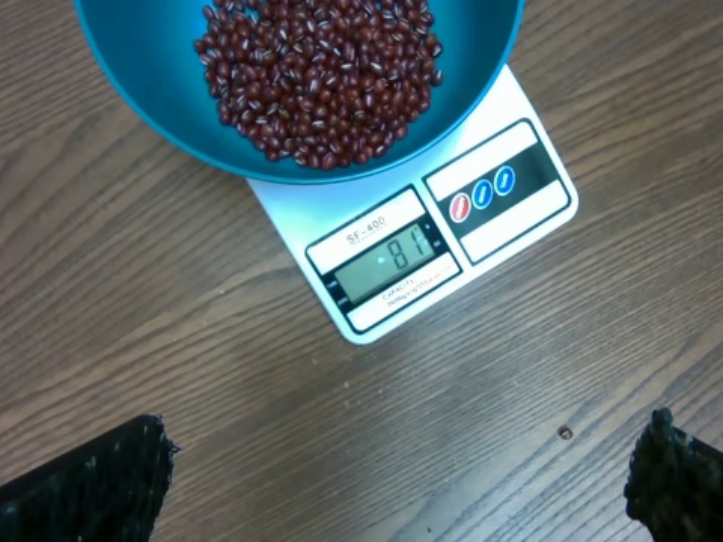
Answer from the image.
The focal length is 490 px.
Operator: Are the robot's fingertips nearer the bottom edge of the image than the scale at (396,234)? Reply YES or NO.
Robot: YES.
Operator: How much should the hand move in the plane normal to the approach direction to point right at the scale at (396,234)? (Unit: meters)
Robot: 0.007 left, 0.025 down
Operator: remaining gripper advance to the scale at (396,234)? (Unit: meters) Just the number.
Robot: 0.174
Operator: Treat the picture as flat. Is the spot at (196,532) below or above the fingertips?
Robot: Below.
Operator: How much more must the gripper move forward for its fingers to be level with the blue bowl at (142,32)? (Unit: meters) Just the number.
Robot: 0.158
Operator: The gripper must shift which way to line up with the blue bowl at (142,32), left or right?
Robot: left
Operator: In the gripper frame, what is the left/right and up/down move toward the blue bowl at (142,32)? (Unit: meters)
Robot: 0.113 left, 0.073 up
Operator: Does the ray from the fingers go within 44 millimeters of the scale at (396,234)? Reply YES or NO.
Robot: YES.
